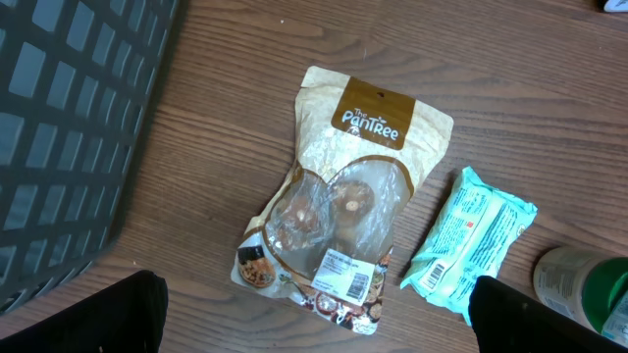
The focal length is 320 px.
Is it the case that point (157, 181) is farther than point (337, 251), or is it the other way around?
point (157, 181)

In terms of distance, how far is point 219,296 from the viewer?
313 millimetres

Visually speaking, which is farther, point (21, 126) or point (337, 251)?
point (337, 251)

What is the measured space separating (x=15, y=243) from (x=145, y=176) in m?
0.15

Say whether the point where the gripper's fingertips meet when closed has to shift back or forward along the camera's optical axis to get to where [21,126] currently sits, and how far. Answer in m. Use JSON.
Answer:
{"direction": "forward", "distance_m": 0.064}

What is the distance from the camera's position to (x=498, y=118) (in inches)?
12.57

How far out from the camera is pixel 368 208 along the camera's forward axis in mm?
284

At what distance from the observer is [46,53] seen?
163 millimetres

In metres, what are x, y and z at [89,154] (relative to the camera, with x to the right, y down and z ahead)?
(-0.156, -0.016, 0.218)

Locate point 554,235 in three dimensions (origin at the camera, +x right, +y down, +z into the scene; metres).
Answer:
(0.237, 0.058, 0.312)

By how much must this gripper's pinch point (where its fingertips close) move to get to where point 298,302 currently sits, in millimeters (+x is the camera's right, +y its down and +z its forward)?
(-14, 78, 190)

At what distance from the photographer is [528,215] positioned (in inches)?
11.25

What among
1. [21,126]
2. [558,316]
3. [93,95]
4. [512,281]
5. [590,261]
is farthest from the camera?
[512,281]

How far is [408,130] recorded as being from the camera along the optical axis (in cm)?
29.4

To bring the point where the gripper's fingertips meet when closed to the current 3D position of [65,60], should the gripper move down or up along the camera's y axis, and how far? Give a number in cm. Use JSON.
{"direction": "up", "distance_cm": 9.9}

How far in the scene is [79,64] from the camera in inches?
7.37

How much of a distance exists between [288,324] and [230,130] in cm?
20.0

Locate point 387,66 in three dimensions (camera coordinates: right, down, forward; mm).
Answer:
(73, -113, 324)

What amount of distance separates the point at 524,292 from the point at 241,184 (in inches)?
11.73

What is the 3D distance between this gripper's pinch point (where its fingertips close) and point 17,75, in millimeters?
172

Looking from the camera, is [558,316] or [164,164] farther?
[164,164]

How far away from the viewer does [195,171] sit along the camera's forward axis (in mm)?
320

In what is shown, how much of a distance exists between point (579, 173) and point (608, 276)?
0.393 ft

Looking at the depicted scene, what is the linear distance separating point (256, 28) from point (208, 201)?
0.18 meters

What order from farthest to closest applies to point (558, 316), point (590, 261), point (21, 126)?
point (590, 261), point (21, 126), point (558, 316)

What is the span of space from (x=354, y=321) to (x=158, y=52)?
0.971 feet

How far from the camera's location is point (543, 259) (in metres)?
0.30
